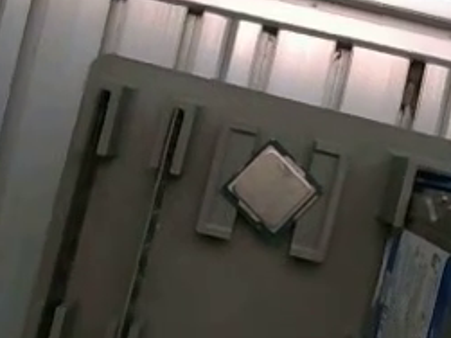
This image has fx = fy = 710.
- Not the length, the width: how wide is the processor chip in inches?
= 1.4
